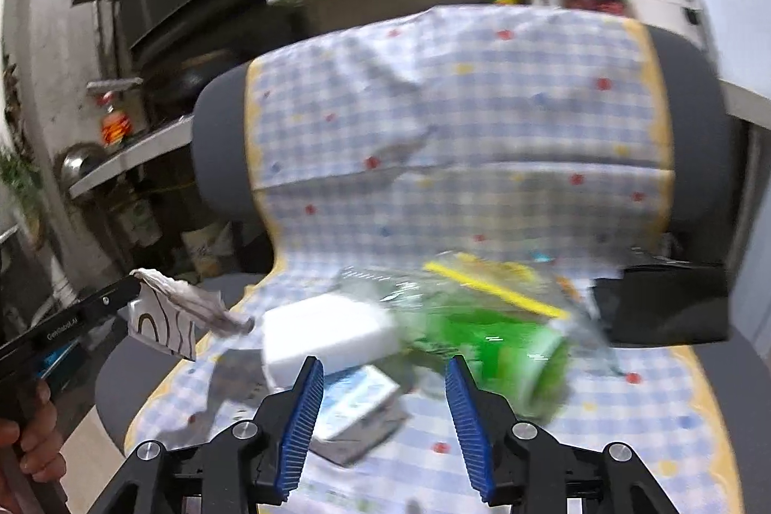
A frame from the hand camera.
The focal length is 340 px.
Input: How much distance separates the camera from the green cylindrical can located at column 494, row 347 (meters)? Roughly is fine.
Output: approximately 0.22 meters
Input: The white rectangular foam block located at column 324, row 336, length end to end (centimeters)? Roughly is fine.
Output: approximately 10 centimeters
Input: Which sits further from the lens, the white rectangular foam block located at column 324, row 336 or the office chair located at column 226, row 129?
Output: the office chair
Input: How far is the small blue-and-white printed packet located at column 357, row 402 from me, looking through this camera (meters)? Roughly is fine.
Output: approximately 0.23 meters
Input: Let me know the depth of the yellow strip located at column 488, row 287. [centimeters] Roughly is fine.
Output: approximately 23 centimeters
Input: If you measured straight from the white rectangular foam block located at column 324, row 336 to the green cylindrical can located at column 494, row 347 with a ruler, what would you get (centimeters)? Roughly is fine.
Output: approximately 12 centimeters
